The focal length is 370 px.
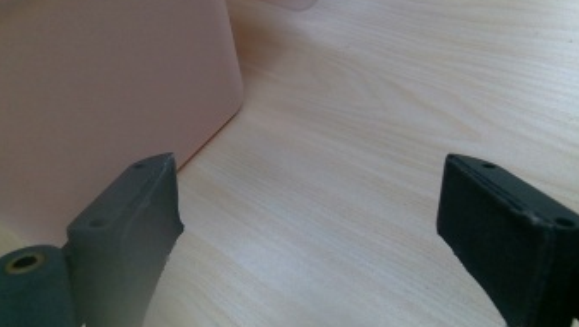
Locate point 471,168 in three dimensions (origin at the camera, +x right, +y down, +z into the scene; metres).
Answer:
(0.042, 0.001, 0.087)

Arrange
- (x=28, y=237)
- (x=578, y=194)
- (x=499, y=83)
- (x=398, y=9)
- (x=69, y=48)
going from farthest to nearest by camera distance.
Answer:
(x=398, y=9)
(x=499, y=83)
(x=578, y=194)
(x=28, y=237)
(x=69, y=48)

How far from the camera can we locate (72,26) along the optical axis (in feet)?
0.446

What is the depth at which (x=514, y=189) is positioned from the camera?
79 millimetres

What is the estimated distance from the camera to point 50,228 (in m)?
0.167

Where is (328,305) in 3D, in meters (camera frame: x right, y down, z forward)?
(0.017, 0.065, 0.172)

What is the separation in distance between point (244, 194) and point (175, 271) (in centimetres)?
5.4

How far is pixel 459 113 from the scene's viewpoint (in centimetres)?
22.5

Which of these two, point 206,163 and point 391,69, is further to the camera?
point 391,69

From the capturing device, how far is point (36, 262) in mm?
62

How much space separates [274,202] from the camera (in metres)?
0.205

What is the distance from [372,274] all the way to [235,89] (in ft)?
0.438

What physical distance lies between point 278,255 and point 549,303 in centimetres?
13.1

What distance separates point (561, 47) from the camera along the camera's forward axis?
24.7 centimetres

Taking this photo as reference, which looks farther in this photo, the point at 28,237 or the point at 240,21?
the point at 240,21

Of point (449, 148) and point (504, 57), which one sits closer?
point (449, 148)

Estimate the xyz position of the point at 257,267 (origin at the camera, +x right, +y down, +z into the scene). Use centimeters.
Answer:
(-1.6, 5.2, 18.5)

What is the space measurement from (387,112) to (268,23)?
0.131 m

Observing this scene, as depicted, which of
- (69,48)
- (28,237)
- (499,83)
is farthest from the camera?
(499,83)

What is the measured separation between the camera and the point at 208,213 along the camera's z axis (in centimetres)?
20.6

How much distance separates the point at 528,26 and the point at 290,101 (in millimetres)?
176

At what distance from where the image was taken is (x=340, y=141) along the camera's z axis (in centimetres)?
22.4

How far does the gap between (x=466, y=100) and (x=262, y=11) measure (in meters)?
0.177
